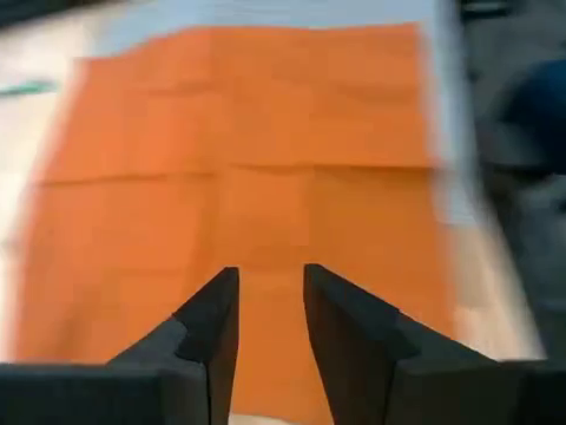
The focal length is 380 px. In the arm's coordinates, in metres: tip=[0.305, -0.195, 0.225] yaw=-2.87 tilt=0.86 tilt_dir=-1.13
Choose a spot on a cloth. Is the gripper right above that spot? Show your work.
Cloth: at (268, 278)
Spot straight below the gripper: (306, 373)
Offset right in the image ≈ -0.028 m
Offset up in the image ≈ 0.083 m
Image right, in the arm's axes = (cos(yaw), sin(yaw)) = (cos(-2.87), sin(-2.87)) = (-0.963, -0.268)
Image up, in the arm's axes = (-sin(yaw), cos(yaw)) = (0.268, -0.963)
Move = offset right × image right + offset up × image up = -0.028 × (-0.963, -0.268) + 0.083 × (0.268, -0.963) = (0.049, -0.072) m
New position = tip + move = (0.305, -0.195) + (0.049, -0.072) = (0.354, -0.267) m
Length of the move = √(0.049² + (-0.072)²) = 0.087 m
Lined up (within 0.02 m)? 0.087 ≥ 0.02, so no
